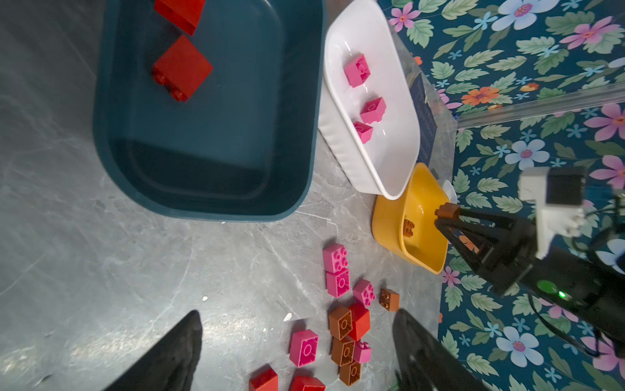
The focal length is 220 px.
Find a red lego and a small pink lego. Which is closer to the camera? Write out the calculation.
Red lego: pixel (181, 69), depth ~ 18.5 cm
Small pink lego: pixel (374, 109), depth ~ 36.0 cm
Compare the depths: 18.5 < 36.0
Closer: red lego
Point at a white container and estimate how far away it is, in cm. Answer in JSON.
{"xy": [391, 162], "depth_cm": 39.7}
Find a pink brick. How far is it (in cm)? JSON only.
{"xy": [337, 280], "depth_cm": 32.4}
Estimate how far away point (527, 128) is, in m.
0.656
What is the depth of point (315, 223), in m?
0.319
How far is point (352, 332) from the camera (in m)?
0.347
